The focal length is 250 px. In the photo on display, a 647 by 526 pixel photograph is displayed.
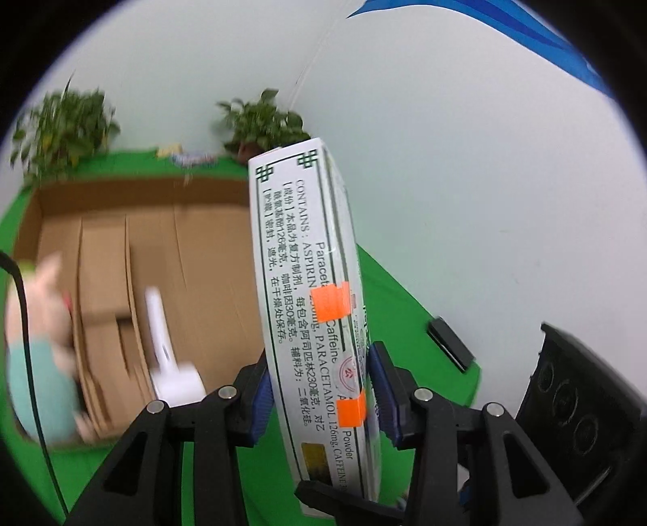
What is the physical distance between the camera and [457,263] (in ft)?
2.01

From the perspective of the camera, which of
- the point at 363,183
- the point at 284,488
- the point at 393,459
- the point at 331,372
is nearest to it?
the point at 331,372

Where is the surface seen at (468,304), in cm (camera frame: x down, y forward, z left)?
(6.4, 59.9, -39.1)

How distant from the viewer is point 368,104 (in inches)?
28.79

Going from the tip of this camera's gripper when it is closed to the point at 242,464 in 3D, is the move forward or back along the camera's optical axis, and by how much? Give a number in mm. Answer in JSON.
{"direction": "forward", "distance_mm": 91}

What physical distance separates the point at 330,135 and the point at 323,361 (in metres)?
1.01

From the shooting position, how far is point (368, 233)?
0.83m

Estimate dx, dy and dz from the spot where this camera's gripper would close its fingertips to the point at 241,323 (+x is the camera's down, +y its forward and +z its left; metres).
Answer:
(0.029, 0.216, 0.123)

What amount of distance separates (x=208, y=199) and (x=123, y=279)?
0.773 feet

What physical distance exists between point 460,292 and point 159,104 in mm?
1374

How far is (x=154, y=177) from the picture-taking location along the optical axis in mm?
305

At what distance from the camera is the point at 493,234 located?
0.52 metres

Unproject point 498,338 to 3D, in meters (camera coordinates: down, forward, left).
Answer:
(0.153, 0.536, -0.461)

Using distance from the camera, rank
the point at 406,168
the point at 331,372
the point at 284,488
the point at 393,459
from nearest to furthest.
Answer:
the point at 331,372, the point at 284,488, the point at 393,459, the point at 406,168

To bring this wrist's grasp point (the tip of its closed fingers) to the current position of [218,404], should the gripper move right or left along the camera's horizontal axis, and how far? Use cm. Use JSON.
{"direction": "left", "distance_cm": 3.7}

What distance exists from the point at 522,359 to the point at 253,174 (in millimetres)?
718

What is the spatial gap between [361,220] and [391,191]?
157 millimetres

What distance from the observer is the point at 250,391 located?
0.08 m

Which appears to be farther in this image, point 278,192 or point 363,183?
point 363,183

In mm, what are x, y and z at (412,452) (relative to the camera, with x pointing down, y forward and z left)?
(276, 312, -140)

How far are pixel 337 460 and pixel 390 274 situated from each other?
0.73 meters

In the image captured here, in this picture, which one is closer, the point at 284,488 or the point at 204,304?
the point at 284,488

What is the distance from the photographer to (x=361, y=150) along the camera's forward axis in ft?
2.61

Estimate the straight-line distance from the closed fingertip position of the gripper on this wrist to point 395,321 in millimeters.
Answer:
484

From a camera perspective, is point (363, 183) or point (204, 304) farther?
point (363, 183)

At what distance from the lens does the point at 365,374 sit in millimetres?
99

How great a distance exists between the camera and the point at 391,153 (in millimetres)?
710
